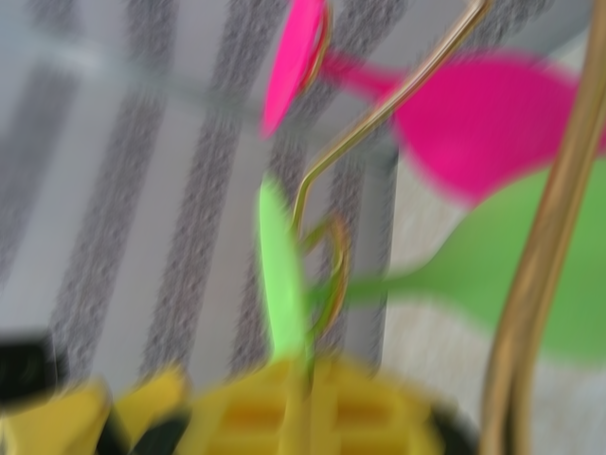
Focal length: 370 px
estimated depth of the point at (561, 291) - 106 millimeters.
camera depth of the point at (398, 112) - 187 millimeters.
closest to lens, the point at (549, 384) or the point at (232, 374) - The point at (549, 384).
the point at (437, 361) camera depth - 504 millimeters.
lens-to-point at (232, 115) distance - 687 millimeters.
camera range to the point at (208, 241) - 637 millimeters.
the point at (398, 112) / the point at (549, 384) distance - 332 millimeters.
